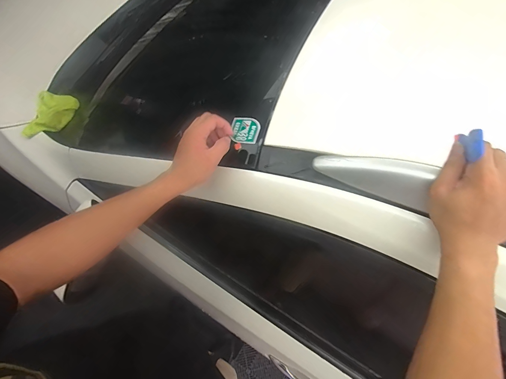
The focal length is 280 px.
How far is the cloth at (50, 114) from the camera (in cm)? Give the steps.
Endpoints: (48, 91), (27, 138)
Physical size ≈ 18.2 cm
Size in the image = √((48 − 27)² + (138 − 91)²) = 51 px
Distance = focal length × physical size / size in the image = 280 × 18.2 / 51 = 99.9 cm
